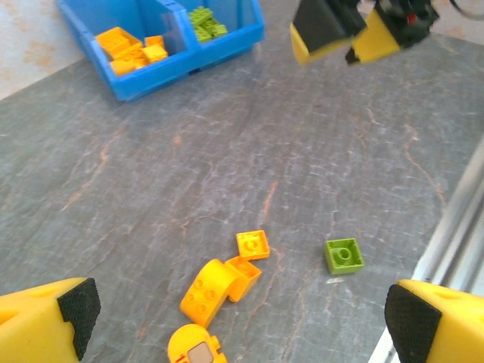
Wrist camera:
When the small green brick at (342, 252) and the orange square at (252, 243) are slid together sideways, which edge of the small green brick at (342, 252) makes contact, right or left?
left
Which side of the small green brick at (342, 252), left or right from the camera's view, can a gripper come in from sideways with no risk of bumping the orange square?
right
